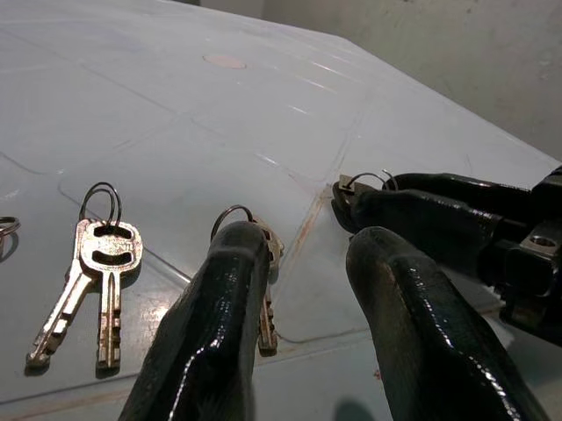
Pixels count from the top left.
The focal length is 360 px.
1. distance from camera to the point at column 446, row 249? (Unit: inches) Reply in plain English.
5.9 inches from the camera.
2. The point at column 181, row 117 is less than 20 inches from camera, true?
yes
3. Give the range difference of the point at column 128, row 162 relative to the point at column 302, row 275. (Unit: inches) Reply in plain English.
The point at column 128, row 162 is 1.2 inches farther back.
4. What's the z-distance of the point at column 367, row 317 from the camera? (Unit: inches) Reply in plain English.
About 3.6 inches.
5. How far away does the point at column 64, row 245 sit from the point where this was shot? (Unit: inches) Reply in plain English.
I'd estimate 5.0 inches.
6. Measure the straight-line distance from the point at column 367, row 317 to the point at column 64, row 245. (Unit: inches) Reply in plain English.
It comes to 4.3 inches.
